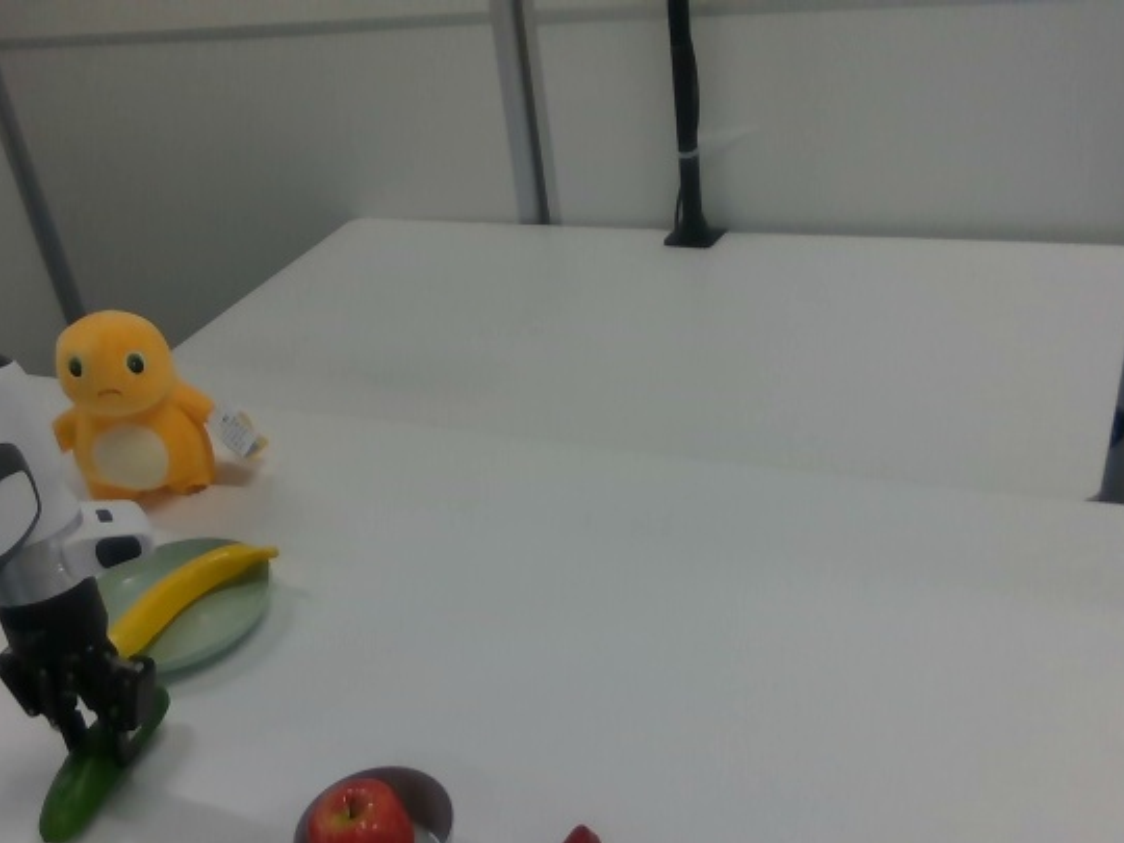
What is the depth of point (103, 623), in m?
0.98
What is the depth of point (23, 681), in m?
1.03
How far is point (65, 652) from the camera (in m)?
0.96
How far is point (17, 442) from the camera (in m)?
0.88
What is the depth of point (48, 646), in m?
0.95
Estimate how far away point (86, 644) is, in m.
0.97
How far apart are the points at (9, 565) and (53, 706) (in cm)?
15.9
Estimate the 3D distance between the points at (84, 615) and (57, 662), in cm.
6.1
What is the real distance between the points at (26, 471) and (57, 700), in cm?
24.0
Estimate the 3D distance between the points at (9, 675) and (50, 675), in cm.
4.9
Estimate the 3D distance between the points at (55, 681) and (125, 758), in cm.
8.7
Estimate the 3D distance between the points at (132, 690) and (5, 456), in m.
0.23
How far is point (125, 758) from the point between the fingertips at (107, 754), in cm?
2.9
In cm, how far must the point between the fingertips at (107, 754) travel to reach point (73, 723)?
3.8
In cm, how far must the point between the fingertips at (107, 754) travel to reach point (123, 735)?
4.5
